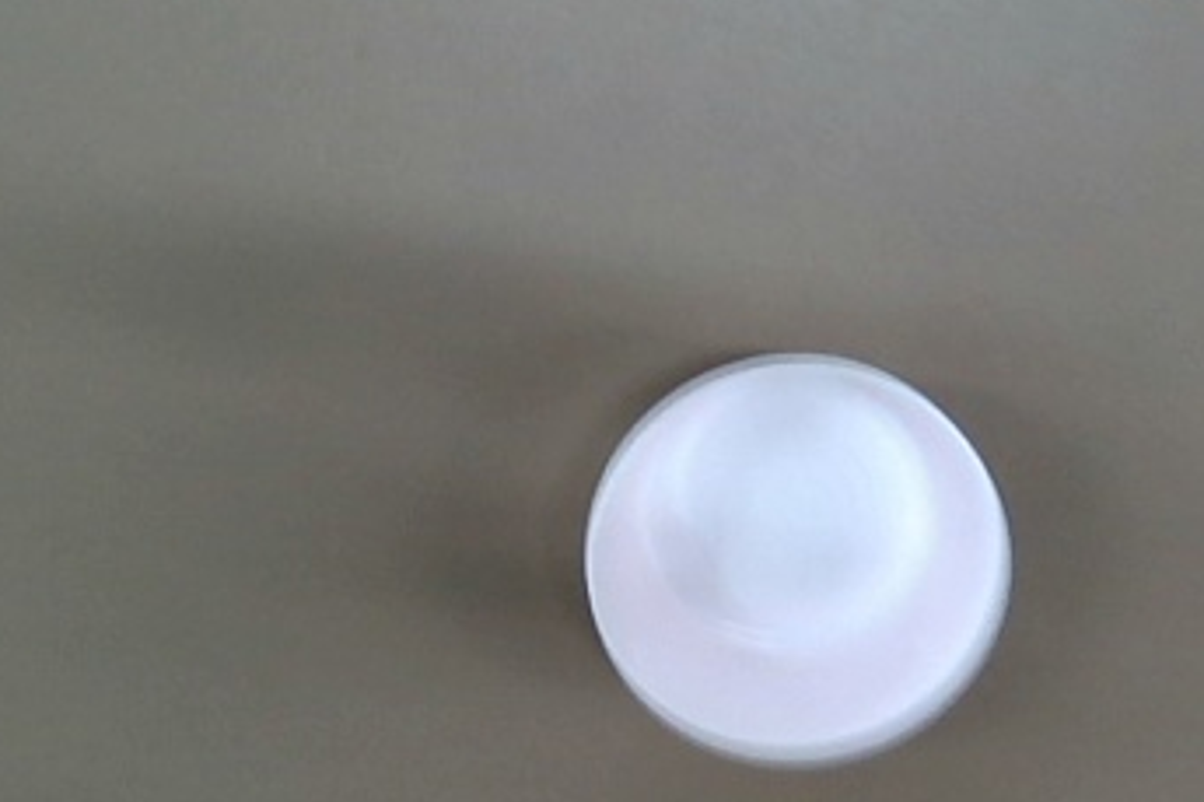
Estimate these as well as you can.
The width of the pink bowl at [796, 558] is 13 centimetres.
